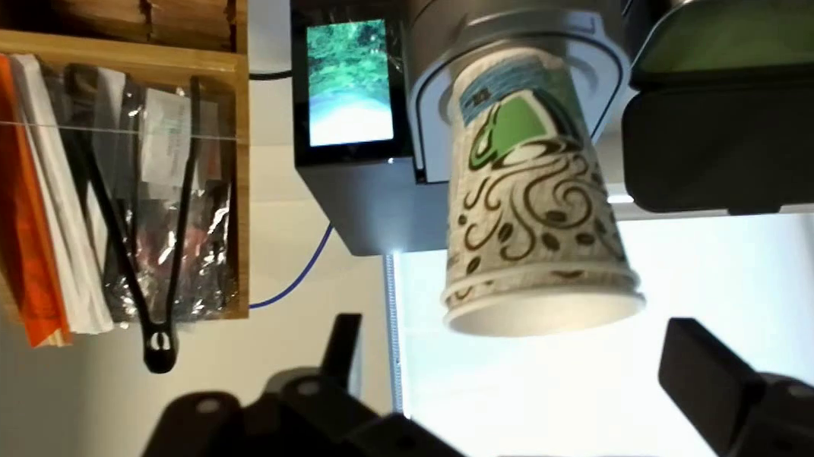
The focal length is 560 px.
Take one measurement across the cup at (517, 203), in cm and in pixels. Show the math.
Actual size ~ 14.0 cm
Endpoints: (481, 58), (549, 332)
Size in pixels = sqrt((549 - 481)**2 + (332 - 58)**2) = 282 px
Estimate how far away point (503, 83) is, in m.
0.255
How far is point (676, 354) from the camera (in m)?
0.151
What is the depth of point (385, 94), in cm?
38.1
